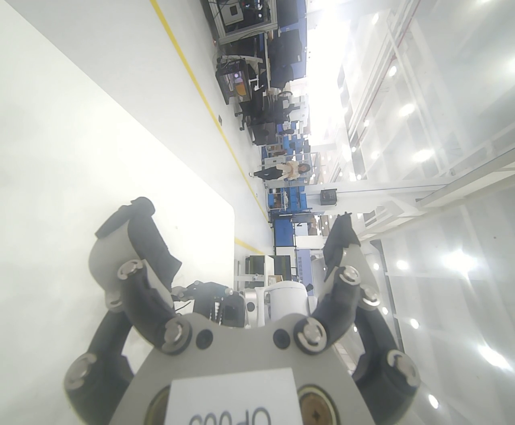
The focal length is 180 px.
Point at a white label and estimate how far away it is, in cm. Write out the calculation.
Position in the image: (262, 397)
Endpoints: (169, 396), (297, 396)
Size in the image = 297 - 169 = 128 px
Actual size ≈ 3.8 cm
Distance from the camera = focal length · actual size / size in the image = 180 · 3.8 / 128 = 5.3 cm
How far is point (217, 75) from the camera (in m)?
2.732
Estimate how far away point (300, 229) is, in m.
6.996
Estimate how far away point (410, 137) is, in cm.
432.6
